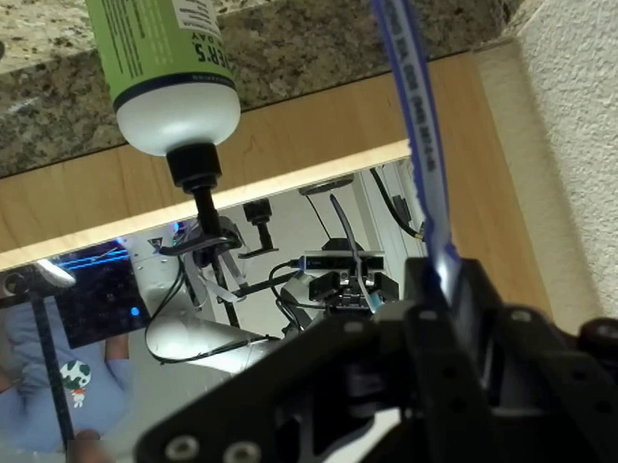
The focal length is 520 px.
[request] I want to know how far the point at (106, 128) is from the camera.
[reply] The depth is 43.0 centimeters.
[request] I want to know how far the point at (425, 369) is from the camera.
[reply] The depth is 9.6 centimeters.
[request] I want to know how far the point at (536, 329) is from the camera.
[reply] The depth is 11.8 centimeters.
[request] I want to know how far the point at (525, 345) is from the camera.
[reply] The depth is 11.0 centimeters.
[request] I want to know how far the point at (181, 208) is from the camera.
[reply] The depth is 42.3 centimeters.
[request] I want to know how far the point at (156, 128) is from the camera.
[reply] The depth is 29.0 centimeters.
